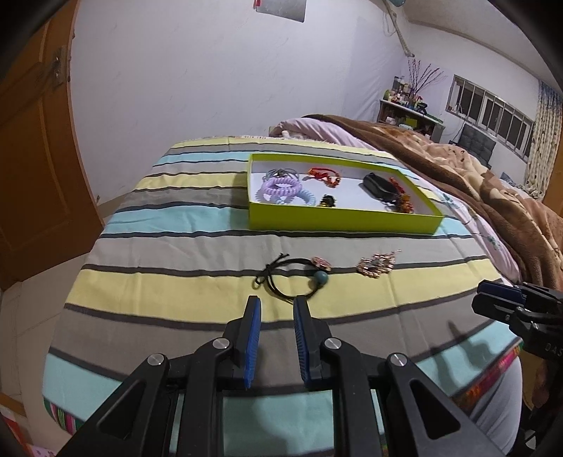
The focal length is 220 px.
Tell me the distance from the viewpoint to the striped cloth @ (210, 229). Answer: About 227 millimeters
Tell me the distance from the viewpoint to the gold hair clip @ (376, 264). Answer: About 213 millimeters
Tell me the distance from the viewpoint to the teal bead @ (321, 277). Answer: About 185 millimeters
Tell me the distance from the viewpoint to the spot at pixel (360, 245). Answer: About 234 millimeters
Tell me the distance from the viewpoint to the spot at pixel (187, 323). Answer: About 148 millimeters
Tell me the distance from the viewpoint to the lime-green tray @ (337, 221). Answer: About 233 millimeters
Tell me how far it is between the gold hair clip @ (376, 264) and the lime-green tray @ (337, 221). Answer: About 64 millimeters
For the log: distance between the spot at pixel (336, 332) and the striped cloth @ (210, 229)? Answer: About 164 millimeters
